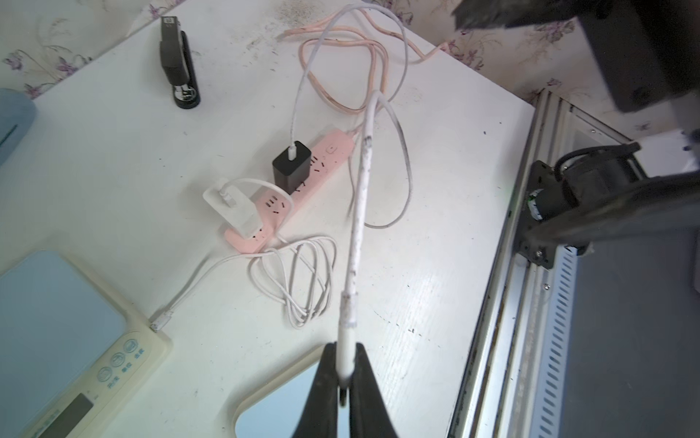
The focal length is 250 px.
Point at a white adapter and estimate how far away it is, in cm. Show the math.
Location: (232, 204)
Opposite edges: (224, 218), (246, 196)
Size in pixels = sqrt((246 - 224)^2 + (218 - 196)^2) = 31 px
Physical size ≈ 3.2 cm
Depth = focal length * physical size / size in pixels = 250 * 3.2 / 31 = 25.8 cm
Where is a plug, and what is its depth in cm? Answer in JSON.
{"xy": [290, 171], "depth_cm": 29.9}
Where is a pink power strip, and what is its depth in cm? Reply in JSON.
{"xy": [331, 151], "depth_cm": 37.9}
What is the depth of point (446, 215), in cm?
41.5
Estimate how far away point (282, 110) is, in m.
0.421
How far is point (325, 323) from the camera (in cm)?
32.4
